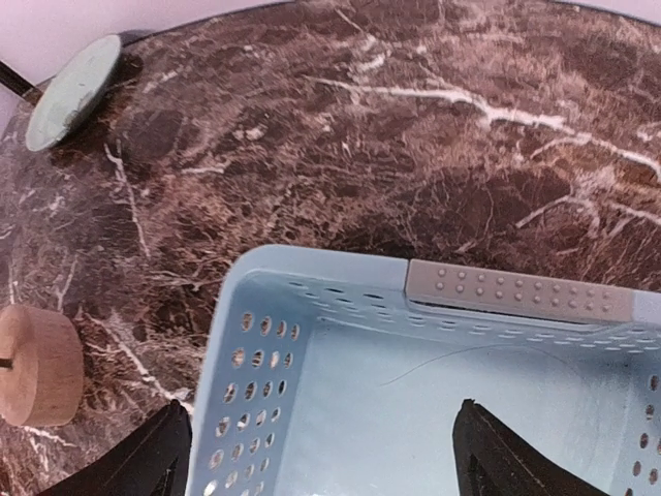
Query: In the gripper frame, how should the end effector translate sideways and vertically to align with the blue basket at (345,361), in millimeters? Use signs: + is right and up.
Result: [13, -49]
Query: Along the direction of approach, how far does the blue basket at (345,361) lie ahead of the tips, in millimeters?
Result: 81
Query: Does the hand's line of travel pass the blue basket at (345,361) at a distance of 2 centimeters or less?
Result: no
